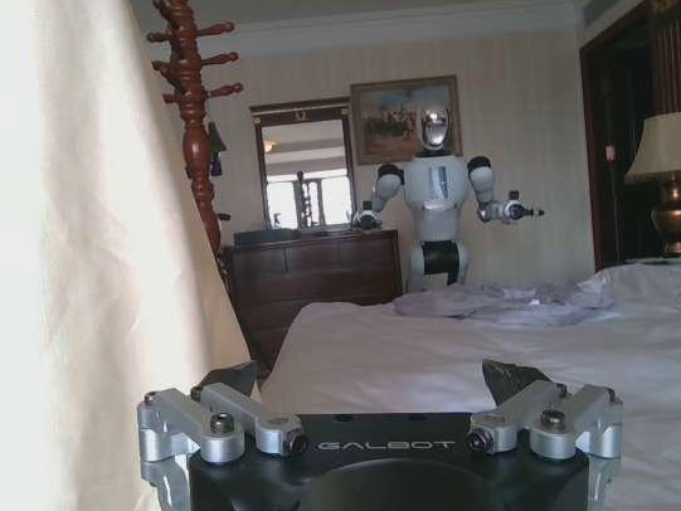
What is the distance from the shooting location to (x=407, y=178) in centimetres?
221.2

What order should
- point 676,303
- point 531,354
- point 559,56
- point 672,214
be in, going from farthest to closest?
point 559,56 > point 672,214 > point 676,303 > point 531,354

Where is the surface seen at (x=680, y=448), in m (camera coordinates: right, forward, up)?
(0.394, 0.566, -0.224)

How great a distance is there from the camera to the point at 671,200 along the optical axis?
2.493 metres

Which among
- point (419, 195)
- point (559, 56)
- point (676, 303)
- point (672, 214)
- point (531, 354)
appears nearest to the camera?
point (531, 354)

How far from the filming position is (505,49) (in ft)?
12.263

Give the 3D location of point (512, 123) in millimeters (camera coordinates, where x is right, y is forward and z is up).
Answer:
(1319, 3766, 1005)

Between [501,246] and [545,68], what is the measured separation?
1388 mm

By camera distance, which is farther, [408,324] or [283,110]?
[283,110]

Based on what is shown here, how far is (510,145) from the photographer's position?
148.64 inches

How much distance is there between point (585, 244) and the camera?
12.464 ft

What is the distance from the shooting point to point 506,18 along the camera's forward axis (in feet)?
12.223

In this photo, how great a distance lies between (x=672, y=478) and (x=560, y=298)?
85.9 centimetres

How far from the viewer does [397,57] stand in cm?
374.0

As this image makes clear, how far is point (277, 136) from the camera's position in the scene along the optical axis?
3.709 metres

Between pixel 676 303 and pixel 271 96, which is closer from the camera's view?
pixel 676 303

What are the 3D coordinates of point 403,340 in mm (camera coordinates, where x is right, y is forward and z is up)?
(155, 1212, -208)

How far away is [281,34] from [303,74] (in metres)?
0.344

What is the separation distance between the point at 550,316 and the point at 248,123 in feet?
9.729

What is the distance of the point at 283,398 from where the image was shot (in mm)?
844

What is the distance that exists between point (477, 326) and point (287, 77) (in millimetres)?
2969

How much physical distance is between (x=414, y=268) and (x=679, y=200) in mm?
1415
